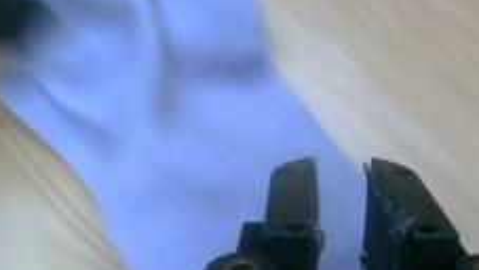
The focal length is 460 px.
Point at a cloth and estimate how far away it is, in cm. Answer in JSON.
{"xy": [138, 79], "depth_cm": 16.8}
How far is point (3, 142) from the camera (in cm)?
15.8
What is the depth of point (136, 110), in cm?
16.4
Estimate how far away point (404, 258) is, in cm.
7.2
